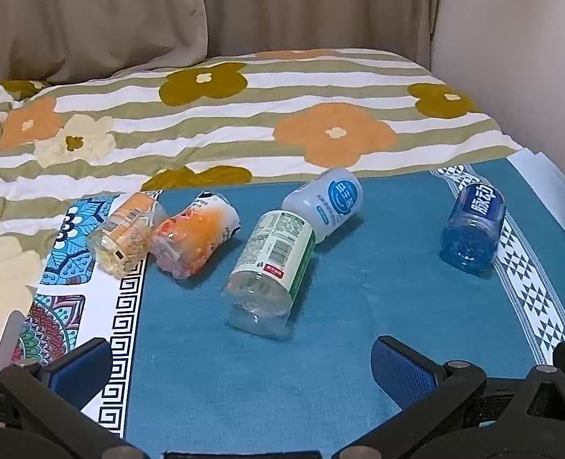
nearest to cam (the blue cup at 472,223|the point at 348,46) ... the blue cup at 472,223
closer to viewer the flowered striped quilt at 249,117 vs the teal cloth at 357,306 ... the teal cloth
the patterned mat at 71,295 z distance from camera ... 0.389 metres
